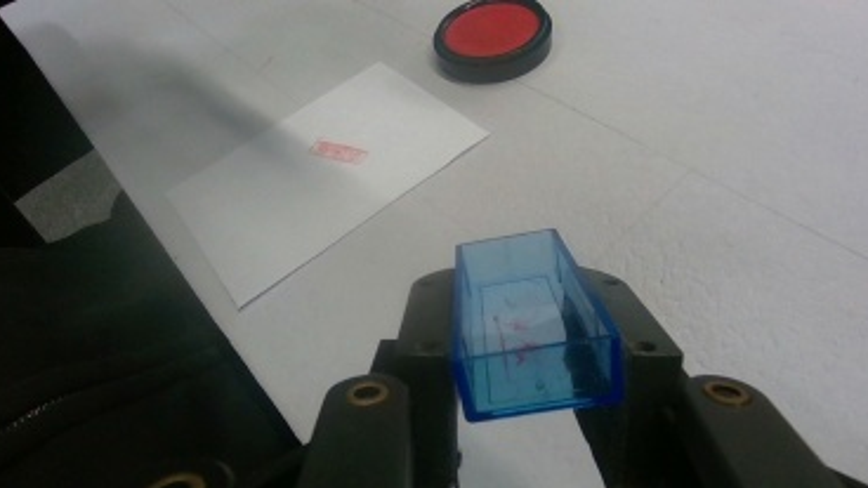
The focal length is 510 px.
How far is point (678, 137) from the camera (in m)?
0.244
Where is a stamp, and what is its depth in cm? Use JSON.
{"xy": [329, 149], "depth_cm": 27.9}
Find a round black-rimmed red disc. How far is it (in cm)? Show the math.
Location: (496, 31)
Endpoints: (435, 41), (550, 41)
Size in the image = 550 - 435 = 115 px
True size ≈ 6.7 cm
Depth = focal length × true size / size in the image = 510 × 6.7 / 115 = 29.7 cm
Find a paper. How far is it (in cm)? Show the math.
Location: (277, 201)
Endpoints: (202, 252), (429, 94)
Size in the image = √((429 - 202)² + (252 - 94)²) = 277 px
True size ≈ 14.7 cm
Depth = focal length × true size / size in the image = 510 × 14.7 / 277 = 27.1 cm
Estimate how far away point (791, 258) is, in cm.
20.0
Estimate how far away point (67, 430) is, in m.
0.192
